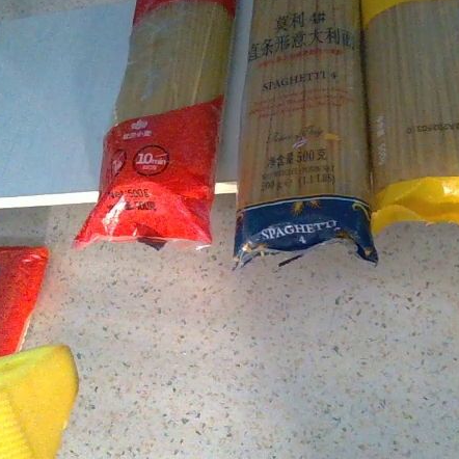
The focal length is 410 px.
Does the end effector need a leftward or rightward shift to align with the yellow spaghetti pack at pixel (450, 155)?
right
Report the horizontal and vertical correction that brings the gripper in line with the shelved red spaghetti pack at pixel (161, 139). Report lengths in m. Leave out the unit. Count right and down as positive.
(-0.067, -0.005)
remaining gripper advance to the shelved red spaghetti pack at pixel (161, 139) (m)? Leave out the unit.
0.167
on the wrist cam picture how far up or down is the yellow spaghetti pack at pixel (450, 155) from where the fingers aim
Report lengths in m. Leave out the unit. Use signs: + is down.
-0.009
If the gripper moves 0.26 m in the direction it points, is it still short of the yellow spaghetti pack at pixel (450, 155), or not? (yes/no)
no
